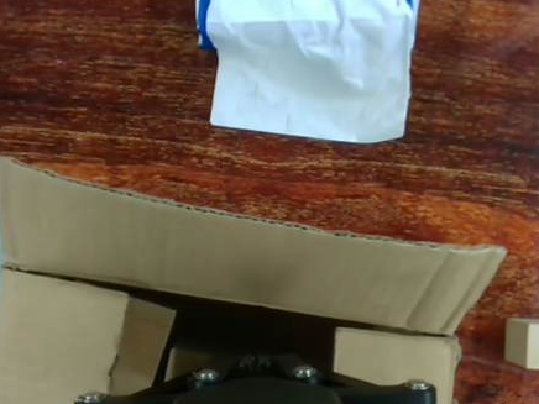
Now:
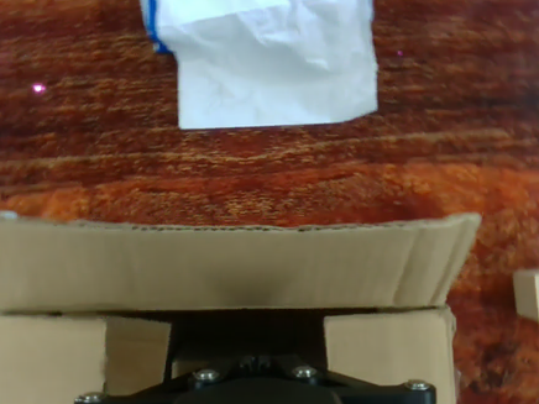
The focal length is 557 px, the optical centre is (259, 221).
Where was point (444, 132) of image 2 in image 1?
[463, 170]
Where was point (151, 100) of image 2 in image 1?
[186, 92]
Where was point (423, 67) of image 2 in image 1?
[452, 103]
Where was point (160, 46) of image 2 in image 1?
[204, 41]
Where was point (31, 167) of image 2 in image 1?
[59, 137]
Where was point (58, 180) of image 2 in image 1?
[83, 154]
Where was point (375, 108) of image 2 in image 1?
[401, 135]
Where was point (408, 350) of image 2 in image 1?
[412, 371]
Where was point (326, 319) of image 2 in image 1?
[338, 330]
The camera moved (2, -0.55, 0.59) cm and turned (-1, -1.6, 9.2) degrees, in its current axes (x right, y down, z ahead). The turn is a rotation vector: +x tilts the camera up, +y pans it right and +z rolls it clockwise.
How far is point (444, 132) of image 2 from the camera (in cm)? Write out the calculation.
In image 1: (463, 170)
Lens distortion: small
With the camera's turn undone = (463, 170) rotated by (1, 1.6, -9.2) degrees = (469, 126)
Disparity in x = 469 − 444 = 25 px
Pixels from centre = 469 − 259 = 210 px
Depth = (focal length × move right − pixels from centre × move ahead) / disparity = (557 × 2 − 210 × 0.59) / 25 = (1114 − 123.9) / 25 = 990.1 / 25 = 39.6 cm
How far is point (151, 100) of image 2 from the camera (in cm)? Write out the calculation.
In image 1: (186, 92)
Lens distortion: small
With the camera's turn undone = (186, 92) rotated by (1, 1.6, -9.2) degrees = (181, 94)
Disparity in x = 181 − 151 = 30 px
Pixels from centre = 181 − 259 = -78 px
Depth = (focal length × move right − pixels from centre × move ahead) / disparity = (557 × 2 − (-78) × 0.59) / 30 = (1114 − (-46.02)) / 30 = 1160.02 / 30 = 38.7 cm
